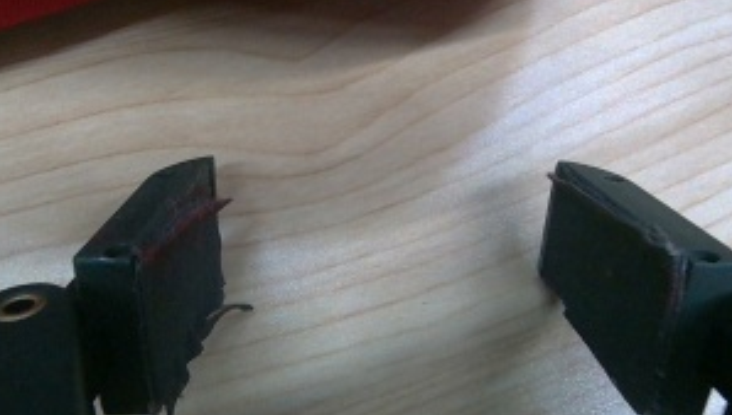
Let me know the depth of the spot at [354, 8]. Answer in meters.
Depth: 0.129 meters.

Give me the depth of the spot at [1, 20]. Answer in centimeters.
It's about 11.2 centimeters away.

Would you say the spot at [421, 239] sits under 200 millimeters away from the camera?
Yes.

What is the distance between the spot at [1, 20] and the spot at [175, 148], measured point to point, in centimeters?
5.0 centimeters

